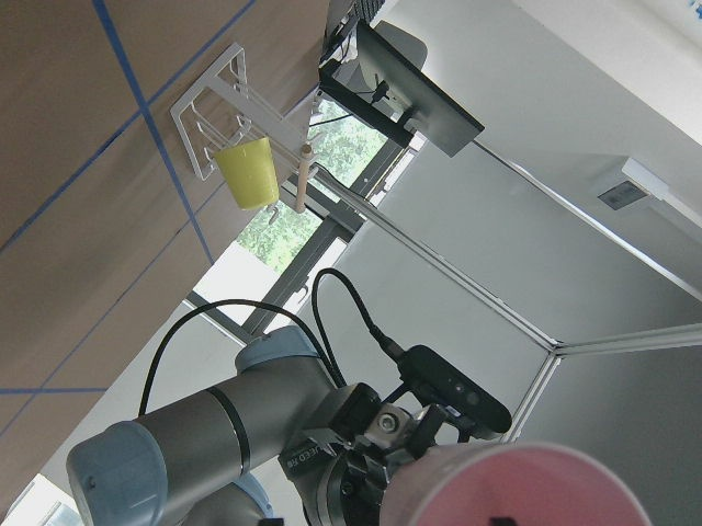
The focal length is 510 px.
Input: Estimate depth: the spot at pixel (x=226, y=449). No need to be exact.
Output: 40 cm.
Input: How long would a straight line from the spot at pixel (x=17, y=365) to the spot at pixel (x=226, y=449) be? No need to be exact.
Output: 50 cm.
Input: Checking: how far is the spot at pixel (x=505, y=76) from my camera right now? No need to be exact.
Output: 250 cm.
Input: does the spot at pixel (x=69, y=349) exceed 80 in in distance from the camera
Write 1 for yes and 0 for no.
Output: 0
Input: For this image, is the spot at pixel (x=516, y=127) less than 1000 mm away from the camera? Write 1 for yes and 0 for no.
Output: 0
